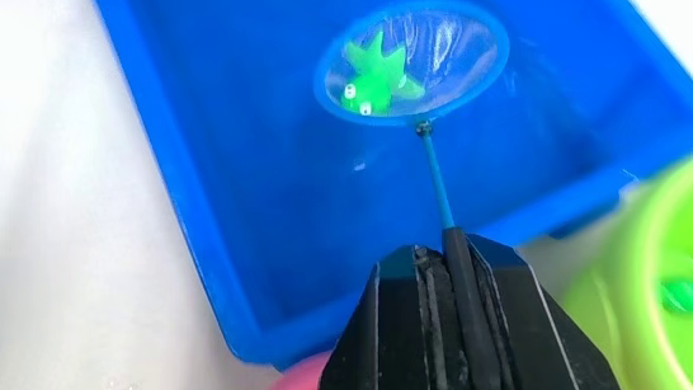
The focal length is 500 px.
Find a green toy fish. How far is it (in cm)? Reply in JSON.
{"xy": [382, 78], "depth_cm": 19.3}
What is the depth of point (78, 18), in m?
0.269
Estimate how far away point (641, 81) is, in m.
0.207
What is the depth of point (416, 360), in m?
0.061
